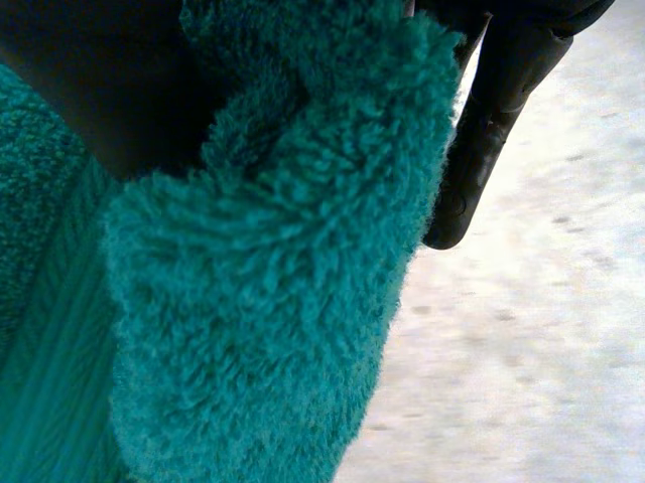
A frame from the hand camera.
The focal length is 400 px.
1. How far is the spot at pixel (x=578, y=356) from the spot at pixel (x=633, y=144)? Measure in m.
0.403 meters
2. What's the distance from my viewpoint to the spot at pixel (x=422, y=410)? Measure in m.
0.456 meters
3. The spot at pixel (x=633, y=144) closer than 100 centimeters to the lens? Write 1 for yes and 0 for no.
1
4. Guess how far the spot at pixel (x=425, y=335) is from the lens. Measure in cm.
49.8 centimeters
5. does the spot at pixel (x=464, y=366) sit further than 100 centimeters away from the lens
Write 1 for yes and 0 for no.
0
